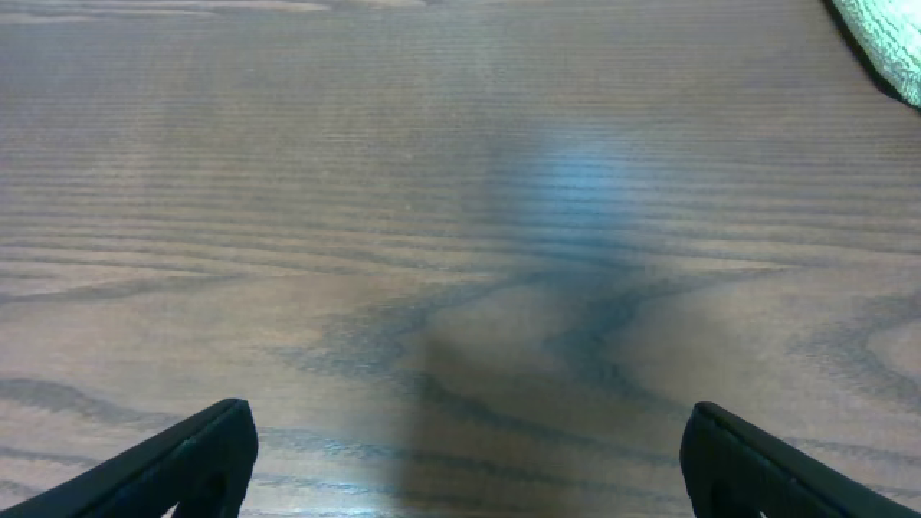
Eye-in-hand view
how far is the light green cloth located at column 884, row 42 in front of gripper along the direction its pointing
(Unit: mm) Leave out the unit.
189
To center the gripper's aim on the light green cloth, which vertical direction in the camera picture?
up
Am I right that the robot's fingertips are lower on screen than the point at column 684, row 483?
no
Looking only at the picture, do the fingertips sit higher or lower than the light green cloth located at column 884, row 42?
lower
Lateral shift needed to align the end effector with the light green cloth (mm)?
right: 213
